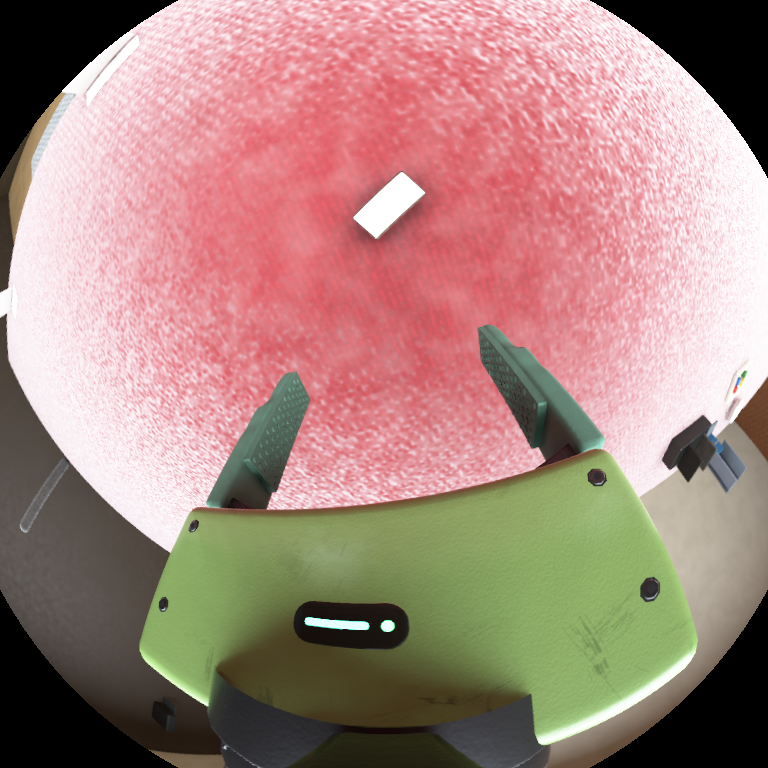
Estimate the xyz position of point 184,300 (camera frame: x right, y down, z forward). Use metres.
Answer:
(-0.246, -0.103, 0.247)

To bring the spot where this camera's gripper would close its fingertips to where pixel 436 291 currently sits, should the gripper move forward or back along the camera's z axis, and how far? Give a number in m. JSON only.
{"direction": "forward", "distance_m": 0.103}

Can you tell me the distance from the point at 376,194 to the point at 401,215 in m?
0.027

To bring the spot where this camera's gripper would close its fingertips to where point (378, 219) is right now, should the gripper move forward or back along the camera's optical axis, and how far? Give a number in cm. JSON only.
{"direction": "forward", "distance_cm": 3.8}

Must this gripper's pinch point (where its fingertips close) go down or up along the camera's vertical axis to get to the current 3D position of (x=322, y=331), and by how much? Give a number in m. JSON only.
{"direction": "up", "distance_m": 0.046}

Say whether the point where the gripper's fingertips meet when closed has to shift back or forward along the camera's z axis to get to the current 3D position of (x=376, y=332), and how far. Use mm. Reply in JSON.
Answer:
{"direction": "forward", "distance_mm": 128}

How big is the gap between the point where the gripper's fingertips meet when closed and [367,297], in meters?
0.133

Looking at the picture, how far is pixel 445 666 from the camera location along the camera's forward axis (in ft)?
0.065

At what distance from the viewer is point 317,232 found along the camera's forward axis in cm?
21.7

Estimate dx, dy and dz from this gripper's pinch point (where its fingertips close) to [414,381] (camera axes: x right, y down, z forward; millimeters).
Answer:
(33, 7, 160)

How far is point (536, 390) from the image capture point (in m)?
0.079

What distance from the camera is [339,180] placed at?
0.621ft

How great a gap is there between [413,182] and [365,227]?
5.5 centimetres

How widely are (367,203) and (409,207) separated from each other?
3.4 centimetres

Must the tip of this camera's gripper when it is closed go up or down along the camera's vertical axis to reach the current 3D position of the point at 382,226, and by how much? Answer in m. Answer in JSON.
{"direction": "up", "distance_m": 0.118}

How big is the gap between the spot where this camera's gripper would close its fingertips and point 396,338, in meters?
0.137

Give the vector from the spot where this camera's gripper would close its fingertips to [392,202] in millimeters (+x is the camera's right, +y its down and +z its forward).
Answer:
(5, -135, 30)

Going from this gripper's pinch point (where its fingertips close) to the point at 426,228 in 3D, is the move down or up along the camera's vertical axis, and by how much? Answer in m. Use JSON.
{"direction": "up", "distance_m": 0.136}

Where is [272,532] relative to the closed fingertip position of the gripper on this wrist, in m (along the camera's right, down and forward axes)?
(-0.026, 0.042, -0.100)

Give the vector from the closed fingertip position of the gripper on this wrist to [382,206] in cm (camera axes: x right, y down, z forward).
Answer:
(-0.3, -13.2, 3.2)
